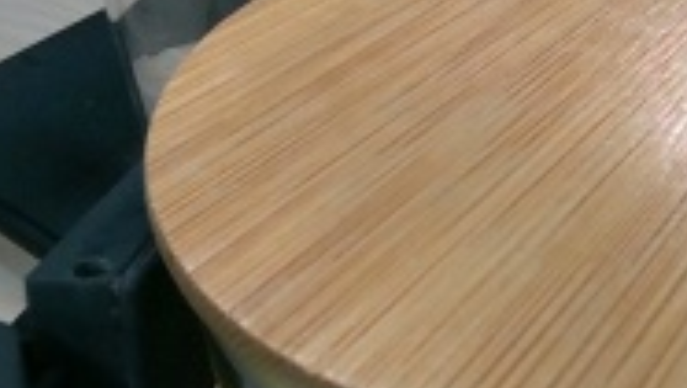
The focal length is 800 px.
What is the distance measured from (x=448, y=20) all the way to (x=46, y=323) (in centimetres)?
4.2

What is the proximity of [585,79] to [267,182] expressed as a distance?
2.6 cm

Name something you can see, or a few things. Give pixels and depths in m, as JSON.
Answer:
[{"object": "bamboo lid", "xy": [544, 179], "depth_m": 0.056}]

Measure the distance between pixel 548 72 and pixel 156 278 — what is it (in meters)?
0.04

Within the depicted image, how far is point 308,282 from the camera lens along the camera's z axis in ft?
0.17

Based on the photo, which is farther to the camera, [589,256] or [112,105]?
[112,105]

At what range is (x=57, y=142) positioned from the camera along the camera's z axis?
0.30 meters

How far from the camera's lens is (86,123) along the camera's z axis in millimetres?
306

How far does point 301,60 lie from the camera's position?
0.221 feet

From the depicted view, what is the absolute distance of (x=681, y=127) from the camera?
0.190ft

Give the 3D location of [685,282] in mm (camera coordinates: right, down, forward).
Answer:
(21, 6, 49)

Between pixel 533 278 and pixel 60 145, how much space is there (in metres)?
0.27

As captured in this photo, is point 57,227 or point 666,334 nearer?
point 666,334

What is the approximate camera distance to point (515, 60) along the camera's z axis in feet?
0.21

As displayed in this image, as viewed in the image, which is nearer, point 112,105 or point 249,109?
point 249,109

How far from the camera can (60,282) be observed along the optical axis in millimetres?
68

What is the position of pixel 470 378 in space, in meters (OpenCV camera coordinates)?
(0.007, 0.011, 0.046)

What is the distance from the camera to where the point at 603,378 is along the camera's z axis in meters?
0.04
